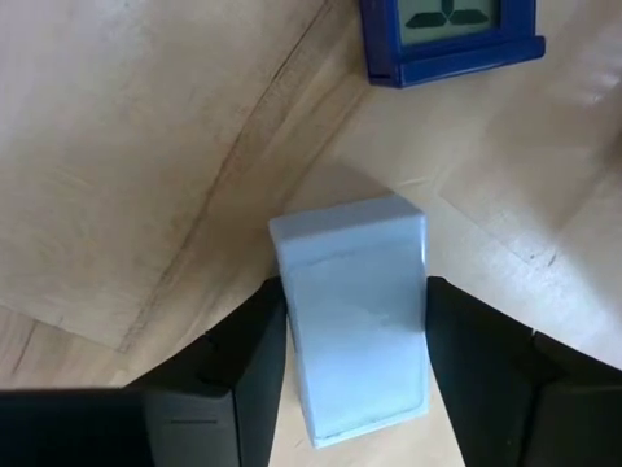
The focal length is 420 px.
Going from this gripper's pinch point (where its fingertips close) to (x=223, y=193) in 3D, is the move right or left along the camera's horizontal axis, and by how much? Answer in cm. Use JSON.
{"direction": "left", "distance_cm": 3.4}

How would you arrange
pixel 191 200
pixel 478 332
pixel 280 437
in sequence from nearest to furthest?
1. pixel 478 332
2. pixel 191 200
3. pixel 280 437

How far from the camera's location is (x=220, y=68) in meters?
0.087

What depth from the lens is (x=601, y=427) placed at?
0.150ft

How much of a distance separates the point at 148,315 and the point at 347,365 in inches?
1.99

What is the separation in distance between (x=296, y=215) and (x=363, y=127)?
0.085ft

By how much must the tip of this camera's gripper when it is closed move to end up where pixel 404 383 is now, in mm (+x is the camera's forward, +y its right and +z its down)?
(2, 11, 21)

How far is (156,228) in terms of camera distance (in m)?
0.097

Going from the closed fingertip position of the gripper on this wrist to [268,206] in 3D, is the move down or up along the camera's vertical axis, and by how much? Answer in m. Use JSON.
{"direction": "up", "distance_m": 0.024}

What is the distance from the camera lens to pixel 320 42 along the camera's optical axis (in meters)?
0.089

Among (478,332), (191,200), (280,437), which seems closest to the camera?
(478,332)

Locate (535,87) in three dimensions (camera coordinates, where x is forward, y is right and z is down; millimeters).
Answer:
(105, 57, -37)

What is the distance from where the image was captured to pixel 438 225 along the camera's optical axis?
11.3 centimetres

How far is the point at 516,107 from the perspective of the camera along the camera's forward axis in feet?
0.346

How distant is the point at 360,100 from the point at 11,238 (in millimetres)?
81

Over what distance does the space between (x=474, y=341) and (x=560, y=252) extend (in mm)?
72

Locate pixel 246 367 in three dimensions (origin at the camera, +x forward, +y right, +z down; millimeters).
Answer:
(67, -10, 21)

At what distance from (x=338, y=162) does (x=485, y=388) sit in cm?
5.7

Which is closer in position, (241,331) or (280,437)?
(241,331)

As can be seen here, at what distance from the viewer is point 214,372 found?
63mm

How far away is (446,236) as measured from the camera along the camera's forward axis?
0.115 m

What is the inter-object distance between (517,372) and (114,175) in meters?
0.085

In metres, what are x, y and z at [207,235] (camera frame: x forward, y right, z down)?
(0.100, -0.024, 0.000)

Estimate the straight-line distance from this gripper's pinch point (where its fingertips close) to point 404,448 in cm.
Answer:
7.0

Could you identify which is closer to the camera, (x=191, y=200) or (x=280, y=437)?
(x=191, y=200)

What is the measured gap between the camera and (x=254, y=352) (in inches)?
2.81

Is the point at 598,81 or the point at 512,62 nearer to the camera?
the point at 512,62
